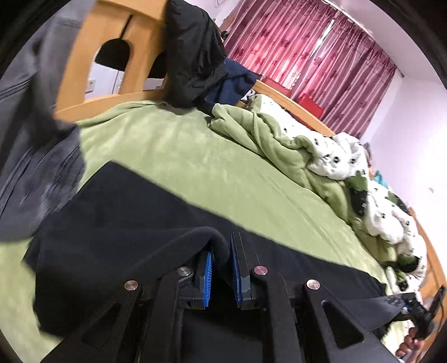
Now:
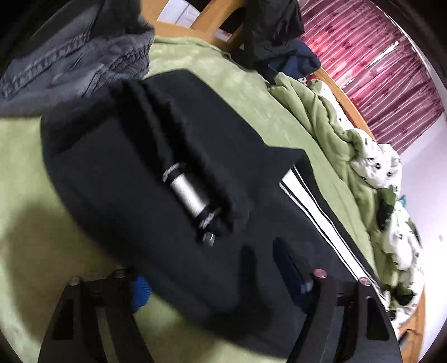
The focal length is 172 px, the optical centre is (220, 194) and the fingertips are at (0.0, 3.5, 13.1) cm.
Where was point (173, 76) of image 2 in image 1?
[101, 173]
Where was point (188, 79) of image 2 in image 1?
[114, 170]
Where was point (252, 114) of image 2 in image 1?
[184, 170]
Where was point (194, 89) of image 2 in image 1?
[119, 180]
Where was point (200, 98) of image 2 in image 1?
[124, 191]
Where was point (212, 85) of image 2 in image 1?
[137, 164]
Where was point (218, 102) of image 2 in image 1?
[141, 184]
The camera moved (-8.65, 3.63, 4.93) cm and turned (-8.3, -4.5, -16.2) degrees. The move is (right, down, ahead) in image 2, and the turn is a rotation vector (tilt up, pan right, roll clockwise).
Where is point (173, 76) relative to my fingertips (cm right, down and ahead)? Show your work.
Match in image 1: (101, 173)
Lens distortion: too large to triangulate
Estimated depth ≈ 16.1 cm
Right of the camera ≈ -5.5 cm
Down from the camera ≈ -13.8 cm
Offset = (right, down, depth) − fingertips = (-5.5, -13.8, 16.1) − (0.0, 3.5, 13.1) = (-5.5, -17.3, 3.0) cm
Between the fingers? no
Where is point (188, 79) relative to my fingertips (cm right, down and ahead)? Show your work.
Match in image 1: (114, 170)
Lens distortion: too large to triangulate
Estimated depth ≈ 17.8 cm
Right of the camera ≈ -4.0 cm
Down from the camera ≈ -14.4 cm
Offset = (right, down, depth) − fingertips = (-4.0, -14.4, 17.8) − (0.0, 3.5, 13.1) = (-4.0, -17.9, 4.7) cm
Between the fingers? no
